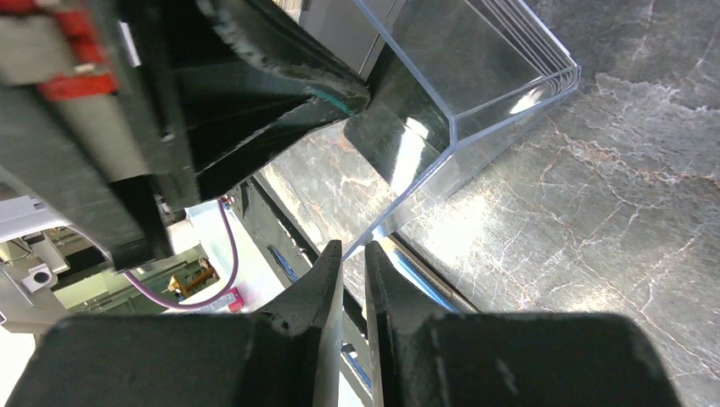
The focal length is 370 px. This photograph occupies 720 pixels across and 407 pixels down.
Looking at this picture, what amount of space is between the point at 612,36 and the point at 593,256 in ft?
0.24

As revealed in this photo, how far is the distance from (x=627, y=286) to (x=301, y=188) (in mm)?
241

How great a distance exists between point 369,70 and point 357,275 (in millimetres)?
167

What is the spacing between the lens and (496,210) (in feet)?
0.52

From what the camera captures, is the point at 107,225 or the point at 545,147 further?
the point at 545,147

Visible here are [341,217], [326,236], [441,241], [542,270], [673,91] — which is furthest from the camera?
[326,236]

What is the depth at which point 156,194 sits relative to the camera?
4.22 inches

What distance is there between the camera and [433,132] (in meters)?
0.16

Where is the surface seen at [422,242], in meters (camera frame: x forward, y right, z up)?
(0.209, 0.037, -0.021)

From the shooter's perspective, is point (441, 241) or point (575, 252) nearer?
point (575, 252)

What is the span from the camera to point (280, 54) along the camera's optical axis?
3.56 inches

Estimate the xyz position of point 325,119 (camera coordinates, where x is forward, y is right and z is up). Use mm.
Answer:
(145, -13, 34)

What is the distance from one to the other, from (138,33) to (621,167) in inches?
5.12

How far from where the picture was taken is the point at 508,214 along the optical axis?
6.08 inches

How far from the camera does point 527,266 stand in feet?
0.52

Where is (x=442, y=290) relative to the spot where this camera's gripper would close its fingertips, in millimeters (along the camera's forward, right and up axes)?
(57, 49, -31)

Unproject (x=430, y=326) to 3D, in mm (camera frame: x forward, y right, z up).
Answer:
(34, 7, -11)

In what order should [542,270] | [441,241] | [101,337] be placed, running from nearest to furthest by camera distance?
[101,337], [542,270], [441,241]

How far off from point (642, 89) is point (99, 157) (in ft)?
0.44

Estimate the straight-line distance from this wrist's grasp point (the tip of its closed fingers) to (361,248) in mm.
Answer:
121

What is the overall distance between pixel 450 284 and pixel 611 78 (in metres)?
0.13

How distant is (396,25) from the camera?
0.15 metres

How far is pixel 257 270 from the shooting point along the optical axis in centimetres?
56.1

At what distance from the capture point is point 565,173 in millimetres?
128

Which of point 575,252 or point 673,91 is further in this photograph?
point 575,252

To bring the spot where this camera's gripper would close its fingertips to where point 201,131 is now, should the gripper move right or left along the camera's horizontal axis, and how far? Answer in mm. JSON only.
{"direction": "left", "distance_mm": 45}

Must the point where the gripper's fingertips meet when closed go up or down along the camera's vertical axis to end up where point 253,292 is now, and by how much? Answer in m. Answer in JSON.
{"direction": "down", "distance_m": 0.138}
